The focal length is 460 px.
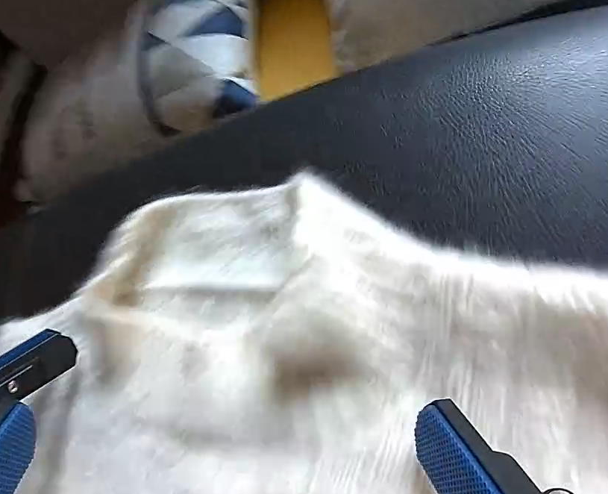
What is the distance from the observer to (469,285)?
13.7 cm

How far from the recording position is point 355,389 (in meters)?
0.140

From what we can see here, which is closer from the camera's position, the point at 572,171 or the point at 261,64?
the point at 572,171

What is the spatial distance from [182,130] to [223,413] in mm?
465

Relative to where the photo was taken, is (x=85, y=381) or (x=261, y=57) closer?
(x=85, y=381)

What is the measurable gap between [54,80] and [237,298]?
2.549 ft

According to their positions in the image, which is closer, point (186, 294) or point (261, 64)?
point (186, 294)

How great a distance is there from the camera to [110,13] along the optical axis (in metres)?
0.715

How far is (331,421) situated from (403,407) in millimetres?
24

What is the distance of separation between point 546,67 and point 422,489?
5.95 inches

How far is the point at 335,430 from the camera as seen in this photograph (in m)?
0.138

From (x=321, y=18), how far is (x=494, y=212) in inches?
18.78

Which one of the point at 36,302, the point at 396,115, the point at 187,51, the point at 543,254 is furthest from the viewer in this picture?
the point at 187,51

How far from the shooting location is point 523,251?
13.8 cm

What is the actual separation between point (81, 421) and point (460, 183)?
202 millimetres

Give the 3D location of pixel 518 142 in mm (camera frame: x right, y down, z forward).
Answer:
(78, -37, 150)

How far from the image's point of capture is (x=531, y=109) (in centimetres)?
15.0

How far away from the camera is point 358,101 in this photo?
199mm

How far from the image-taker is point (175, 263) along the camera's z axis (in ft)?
0.660

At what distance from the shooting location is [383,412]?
134mm

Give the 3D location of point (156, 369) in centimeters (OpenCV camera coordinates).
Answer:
(-6.1, 5.2, 18.3)

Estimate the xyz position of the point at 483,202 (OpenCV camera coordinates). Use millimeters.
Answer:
(63, -15, 152)

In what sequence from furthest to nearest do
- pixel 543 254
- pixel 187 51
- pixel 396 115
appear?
pixel 187 51, pixel 396 115, pixel 543 254
